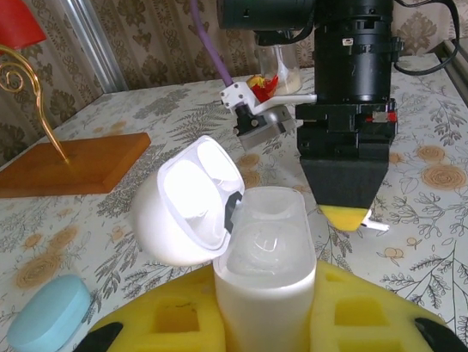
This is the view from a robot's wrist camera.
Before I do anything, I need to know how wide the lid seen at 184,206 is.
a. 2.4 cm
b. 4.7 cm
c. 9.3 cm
a. 2.4 cm

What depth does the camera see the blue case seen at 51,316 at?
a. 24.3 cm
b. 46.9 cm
a. 24.3 cm

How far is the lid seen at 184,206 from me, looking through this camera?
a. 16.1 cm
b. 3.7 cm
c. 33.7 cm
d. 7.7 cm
d. 7.7 cm

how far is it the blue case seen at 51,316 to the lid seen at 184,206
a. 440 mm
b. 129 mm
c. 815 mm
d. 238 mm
d. 238 mm

